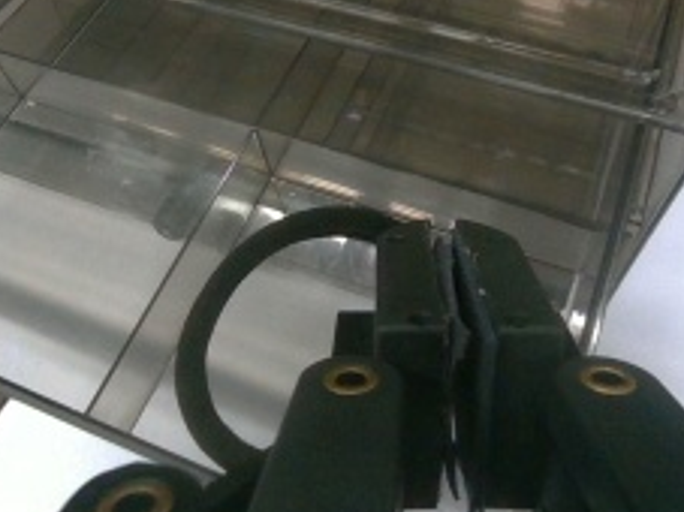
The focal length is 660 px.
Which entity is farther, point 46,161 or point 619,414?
point 46,161

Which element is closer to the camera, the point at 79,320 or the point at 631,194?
the point at 631,194

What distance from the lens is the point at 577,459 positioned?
0.213 feet

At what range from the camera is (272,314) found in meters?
0.21

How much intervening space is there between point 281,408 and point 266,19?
0.12 metres

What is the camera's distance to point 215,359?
208 mm

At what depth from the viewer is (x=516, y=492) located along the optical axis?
0.265 ft

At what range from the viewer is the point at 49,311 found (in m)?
0.22

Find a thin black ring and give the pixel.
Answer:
[206,305]

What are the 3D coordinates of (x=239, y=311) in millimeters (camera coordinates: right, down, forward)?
(-33, 18, 216)

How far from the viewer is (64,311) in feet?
0.72

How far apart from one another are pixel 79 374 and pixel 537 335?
0.17m

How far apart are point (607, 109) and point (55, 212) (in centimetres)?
19.9

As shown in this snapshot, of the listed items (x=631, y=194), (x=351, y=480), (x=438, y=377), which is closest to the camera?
(x=351, y=480)

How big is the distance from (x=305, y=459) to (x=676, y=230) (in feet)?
0.66

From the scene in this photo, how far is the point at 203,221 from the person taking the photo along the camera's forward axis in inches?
9.04

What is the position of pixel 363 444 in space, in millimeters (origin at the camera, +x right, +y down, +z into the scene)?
(2, 18, 63)

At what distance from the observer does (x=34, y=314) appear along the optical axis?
0.726 feet
